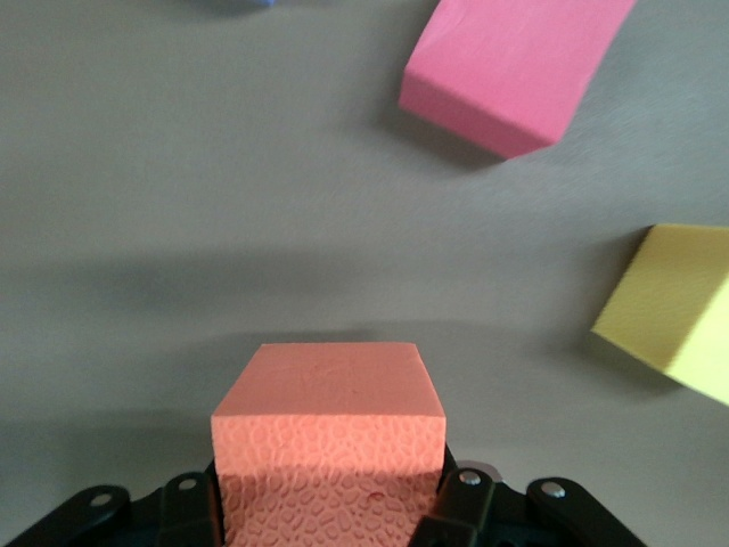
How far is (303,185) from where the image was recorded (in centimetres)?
21.4

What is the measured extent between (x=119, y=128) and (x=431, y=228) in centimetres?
16.0

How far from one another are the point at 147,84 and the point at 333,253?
120 millimetres

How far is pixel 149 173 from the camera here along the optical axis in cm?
21.6

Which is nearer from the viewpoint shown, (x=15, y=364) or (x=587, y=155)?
(x=587, y=155)

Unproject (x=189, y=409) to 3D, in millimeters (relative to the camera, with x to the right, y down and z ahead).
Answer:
(-95, 72, 235)

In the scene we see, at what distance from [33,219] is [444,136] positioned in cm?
21.0

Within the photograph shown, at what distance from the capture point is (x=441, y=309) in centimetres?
22.1

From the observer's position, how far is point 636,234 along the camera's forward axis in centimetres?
21.1

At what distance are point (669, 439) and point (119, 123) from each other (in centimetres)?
32.1

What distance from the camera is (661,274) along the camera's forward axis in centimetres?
18.9

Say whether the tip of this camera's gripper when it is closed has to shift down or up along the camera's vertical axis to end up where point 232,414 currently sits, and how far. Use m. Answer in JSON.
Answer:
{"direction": "up", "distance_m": 0.023}

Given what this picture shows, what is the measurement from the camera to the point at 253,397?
0.416 ft

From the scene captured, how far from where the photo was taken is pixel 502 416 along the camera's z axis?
0.229 meters

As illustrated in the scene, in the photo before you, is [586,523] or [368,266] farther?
[368,266]

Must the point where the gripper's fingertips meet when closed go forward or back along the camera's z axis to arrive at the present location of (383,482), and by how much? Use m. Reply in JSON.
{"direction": "back", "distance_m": 0.045}

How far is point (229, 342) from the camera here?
0.228 metres

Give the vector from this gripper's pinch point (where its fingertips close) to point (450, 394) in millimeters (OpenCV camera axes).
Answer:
(54, 2, 64)

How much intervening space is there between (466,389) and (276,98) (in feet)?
0.564

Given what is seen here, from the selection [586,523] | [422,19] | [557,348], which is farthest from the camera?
[557,348]

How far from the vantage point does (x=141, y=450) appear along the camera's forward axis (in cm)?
24.0

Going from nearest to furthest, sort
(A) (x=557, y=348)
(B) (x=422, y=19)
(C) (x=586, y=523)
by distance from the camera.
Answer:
(C) (x=586, y=523) → (B) (x=422, y=19) → (A) (x=557, y=348)

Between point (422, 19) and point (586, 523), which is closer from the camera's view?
point (586, 523)

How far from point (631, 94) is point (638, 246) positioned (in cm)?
7.1

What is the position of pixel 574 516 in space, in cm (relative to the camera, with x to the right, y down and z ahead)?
(4.5, 5.3, 9.5)

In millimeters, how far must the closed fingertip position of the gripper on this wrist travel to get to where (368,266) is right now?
85

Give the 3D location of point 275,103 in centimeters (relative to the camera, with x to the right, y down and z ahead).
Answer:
(-4.4, -8.2, 20.8)
